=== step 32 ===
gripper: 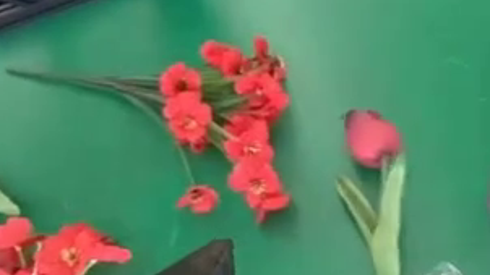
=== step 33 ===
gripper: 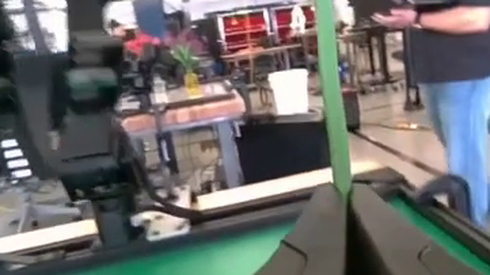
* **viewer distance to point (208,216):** 62 centimeters
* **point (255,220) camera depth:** 58 centimeters
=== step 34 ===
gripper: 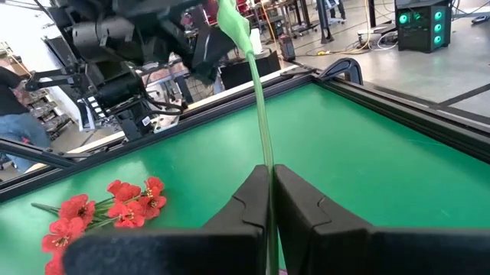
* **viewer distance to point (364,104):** 35 centimeters
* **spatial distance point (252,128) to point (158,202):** 19 centimeters
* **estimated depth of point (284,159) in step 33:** 246 centimeters
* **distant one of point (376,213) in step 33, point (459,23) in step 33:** point (459,23) in step 33
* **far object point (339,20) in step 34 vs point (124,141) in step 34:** point (339,20) in step 34
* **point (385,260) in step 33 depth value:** 7 centimeters
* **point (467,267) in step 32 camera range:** 32 centimeters
